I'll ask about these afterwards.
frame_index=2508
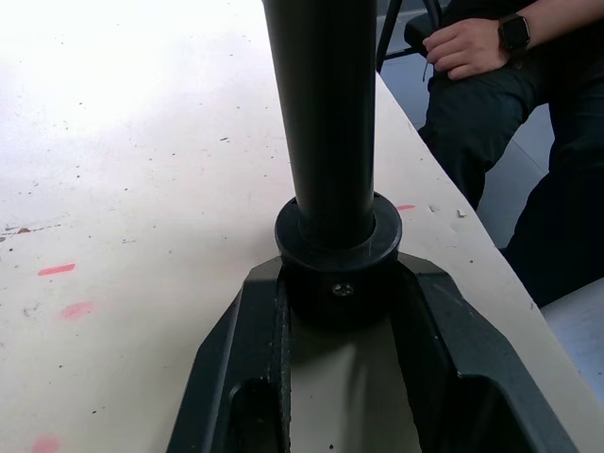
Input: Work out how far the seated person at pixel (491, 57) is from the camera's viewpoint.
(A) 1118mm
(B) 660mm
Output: (B) 660mm
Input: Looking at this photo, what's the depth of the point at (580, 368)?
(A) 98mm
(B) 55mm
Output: (A) 98mm
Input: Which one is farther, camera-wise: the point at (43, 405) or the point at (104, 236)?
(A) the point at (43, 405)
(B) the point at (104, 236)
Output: (B) the point at (104, 236)
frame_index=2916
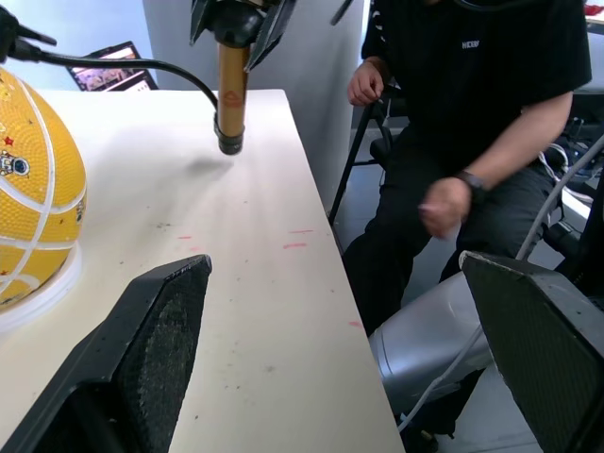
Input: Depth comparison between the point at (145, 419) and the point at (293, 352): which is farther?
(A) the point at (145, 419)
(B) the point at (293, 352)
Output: (B) the point at (293, 352)
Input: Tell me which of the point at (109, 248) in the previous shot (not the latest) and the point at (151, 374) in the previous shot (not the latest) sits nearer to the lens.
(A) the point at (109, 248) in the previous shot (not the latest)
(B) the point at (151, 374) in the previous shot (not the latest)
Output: (B) the point at (151, 374) in the previous shot (not the latest)
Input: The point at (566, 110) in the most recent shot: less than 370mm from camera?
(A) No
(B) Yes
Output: (A) No
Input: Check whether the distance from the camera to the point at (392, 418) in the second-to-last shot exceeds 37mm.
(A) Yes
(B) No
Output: (A) Yes
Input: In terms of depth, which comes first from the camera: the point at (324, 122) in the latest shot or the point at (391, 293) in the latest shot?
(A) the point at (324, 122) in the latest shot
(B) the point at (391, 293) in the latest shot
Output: (B) the point at (391, 293) in the latest shot
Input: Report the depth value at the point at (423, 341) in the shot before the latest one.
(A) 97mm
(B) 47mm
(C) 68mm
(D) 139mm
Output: (C) 68mm
